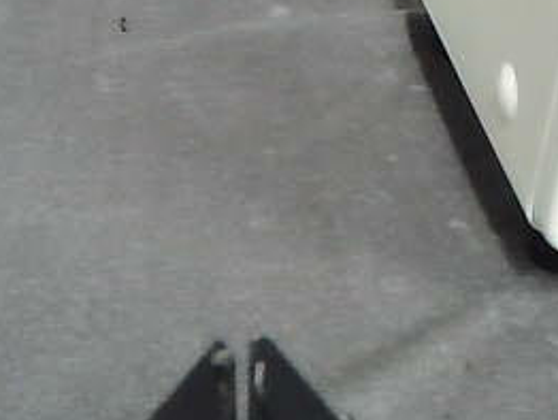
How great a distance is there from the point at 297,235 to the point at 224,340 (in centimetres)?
5.6

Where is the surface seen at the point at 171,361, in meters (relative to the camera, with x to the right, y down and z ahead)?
(-0.032, 0.044, 0.288)

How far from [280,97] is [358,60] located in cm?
5.0

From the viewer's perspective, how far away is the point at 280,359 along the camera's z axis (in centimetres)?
11.5

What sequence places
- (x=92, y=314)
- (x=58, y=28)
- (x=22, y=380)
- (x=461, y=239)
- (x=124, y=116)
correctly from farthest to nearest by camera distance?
1. (x=58, y=28)
2. (x=124, y=116)
3. (x=461, y=239)
4. (x=92, y=314)
5. (x=22, y=380)

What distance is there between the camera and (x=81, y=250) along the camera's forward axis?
0.327 meters

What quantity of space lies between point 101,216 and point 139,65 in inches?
4.36

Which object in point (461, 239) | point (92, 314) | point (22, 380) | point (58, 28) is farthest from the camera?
point (58, 28)

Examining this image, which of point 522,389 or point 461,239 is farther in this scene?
point 461,239

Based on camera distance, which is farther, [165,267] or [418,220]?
[418,220]

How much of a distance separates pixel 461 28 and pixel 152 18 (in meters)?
0.170

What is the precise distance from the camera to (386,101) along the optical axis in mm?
409

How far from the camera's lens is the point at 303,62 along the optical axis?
1.427 feet

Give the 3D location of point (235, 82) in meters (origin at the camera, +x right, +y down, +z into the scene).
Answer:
(-0.019, -0.056, 0.419)

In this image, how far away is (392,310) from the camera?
30.8cm

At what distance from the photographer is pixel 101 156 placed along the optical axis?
37.1 cm

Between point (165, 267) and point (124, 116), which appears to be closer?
point (165, 267)

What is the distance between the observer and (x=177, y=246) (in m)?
0.330

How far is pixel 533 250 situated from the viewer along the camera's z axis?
333mm

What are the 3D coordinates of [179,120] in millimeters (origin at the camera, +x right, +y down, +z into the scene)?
(-41, -37, 394)

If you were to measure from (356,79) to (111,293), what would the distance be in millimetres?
166

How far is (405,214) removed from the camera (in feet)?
1.142

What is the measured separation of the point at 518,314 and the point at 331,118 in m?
0.125
